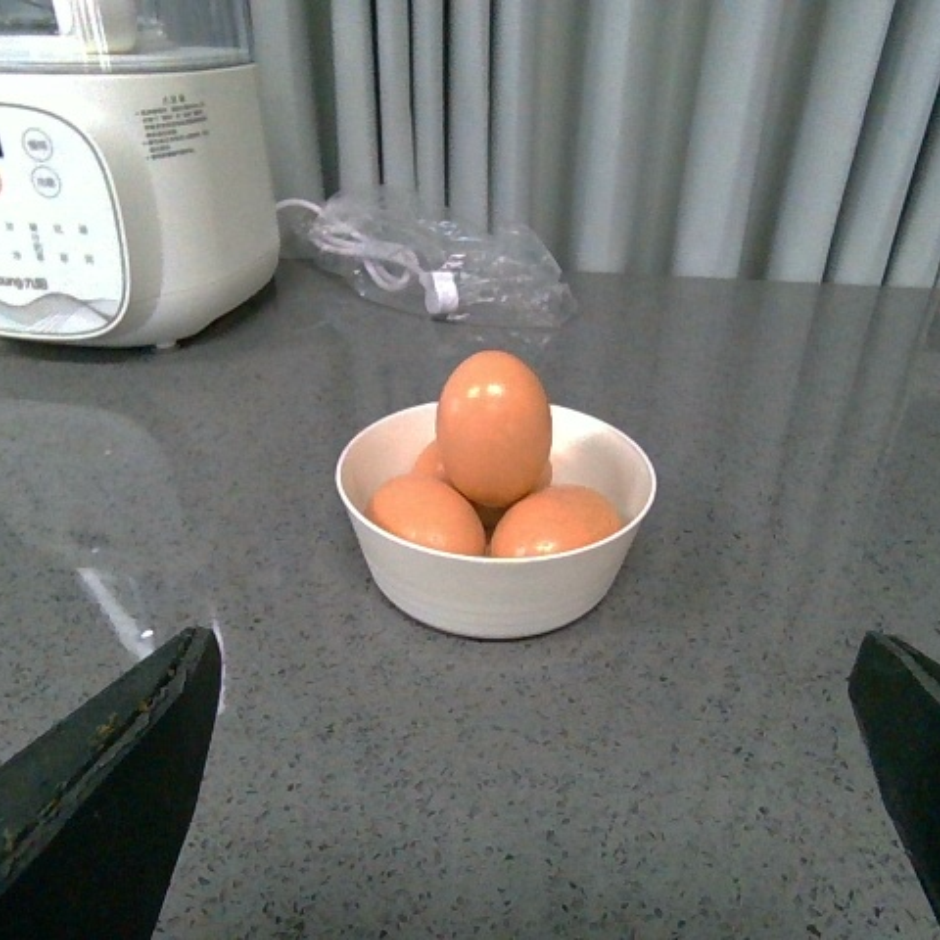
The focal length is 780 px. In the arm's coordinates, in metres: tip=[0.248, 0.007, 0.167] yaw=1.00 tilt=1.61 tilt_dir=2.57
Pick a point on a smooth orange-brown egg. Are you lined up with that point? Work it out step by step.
Smooth orange-brown egg: at (564, 517)
Where the gripper would land if lowered vertically: below the image
Offset right in the image ≈ 0.026 m
Offset up in the image ≈ 0.154 m
Image right, in the arm's axes = (cos(yaw), sin(yaw)) = (cos(1.00), sin(1.00)) = (0.540, 0.841)
Image up, in the arm's axes = (-sin(yaw), cos(yaw)) = (-0.841, 0.540)
Move = offset right * image right + offset up * image up = 0.026 * (0.540, 0.841) + 0.154 * (-0.841, 0.540) = (-0.115, 0.105) m
Target = tip + move = (0.248, 0.007) + (-0.115, 0.105) = (0.133, 0.112) m
Length of the move = sqrt((-0.115)^2 + 0.105^2) = 0.156 m
Lined up (within 0.02 m)? 0.156 >= 0.02, so no
